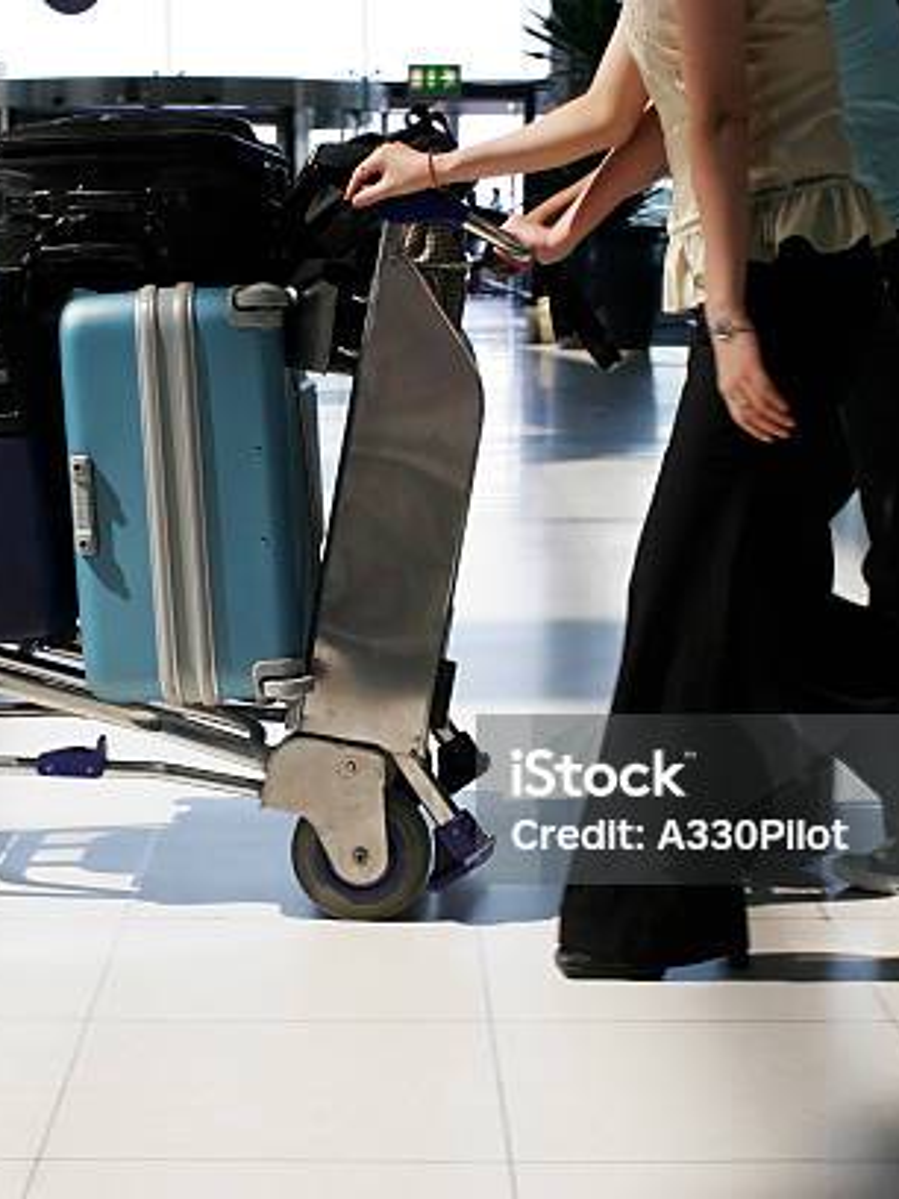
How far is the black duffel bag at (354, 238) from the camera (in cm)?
335.7
